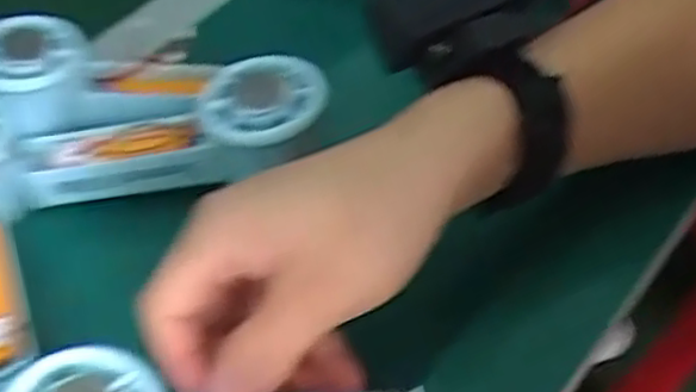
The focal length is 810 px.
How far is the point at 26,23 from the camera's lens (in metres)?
0.406

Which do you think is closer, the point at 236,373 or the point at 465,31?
the point at 236,373

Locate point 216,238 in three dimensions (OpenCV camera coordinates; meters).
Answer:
(-0.048, 0.016, 0.292)

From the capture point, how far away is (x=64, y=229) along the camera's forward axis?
404 mm

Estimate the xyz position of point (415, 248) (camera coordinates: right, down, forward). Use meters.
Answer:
(0.023, 0.019, 0.296)

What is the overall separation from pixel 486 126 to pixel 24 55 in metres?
0.236

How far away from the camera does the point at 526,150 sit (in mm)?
329

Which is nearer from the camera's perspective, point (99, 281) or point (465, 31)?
point (465, 31)

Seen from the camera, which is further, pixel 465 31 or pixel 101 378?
pixel 465 31

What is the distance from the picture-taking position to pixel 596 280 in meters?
0.398

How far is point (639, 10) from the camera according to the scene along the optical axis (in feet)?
1.218

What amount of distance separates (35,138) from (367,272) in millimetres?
202

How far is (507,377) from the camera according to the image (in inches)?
15.04

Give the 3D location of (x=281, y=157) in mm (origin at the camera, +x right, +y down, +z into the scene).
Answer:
(-31, -18, 374)

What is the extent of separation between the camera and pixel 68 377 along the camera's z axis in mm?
280

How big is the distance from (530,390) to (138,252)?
0.199 metres

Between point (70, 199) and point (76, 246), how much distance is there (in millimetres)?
24

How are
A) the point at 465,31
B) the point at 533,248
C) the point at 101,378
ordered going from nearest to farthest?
the point at 101,378
the point at 465,31
the point at 533,248

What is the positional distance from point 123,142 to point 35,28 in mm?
82

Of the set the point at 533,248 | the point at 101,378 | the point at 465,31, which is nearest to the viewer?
the point at 101,378

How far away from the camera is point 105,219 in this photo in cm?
40.5

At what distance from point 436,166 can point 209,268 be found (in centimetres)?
9.0

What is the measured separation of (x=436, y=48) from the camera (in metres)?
0.327
